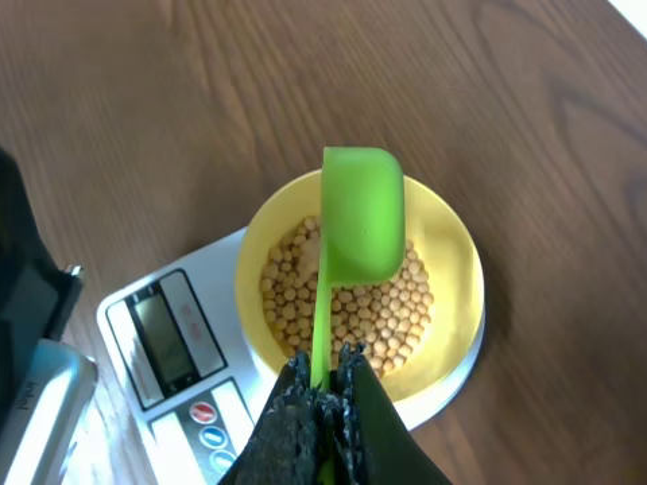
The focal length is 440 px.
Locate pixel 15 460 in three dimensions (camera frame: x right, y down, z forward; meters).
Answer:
(-0.061, 0.043, 0.084)

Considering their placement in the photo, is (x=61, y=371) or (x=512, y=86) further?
(x=512, y=86)

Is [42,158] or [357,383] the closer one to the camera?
[357,383]

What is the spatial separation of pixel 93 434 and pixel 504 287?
0.28 meters

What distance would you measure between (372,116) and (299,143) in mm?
61

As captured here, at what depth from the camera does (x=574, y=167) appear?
1.090 feet

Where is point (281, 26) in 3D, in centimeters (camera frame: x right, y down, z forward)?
(-3.5, -18.0, 36.0)

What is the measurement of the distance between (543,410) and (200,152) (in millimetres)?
289

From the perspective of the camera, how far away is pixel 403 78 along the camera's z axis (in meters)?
0.35

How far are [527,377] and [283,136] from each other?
0.23 m

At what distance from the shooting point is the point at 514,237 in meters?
0.31

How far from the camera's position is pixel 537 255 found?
1.012ft

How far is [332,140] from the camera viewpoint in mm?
328

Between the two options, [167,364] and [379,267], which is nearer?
[379,267]

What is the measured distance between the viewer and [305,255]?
0.25m

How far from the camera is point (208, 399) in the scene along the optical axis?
24.9cm

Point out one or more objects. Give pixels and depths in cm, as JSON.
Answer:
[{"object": "yellow bowl", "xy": [463, 275], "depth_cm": 22.1}, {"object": "green scoop", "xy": [363, 213], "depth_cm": 11.3}]

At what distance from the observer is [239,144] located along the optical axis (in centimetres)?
32.3
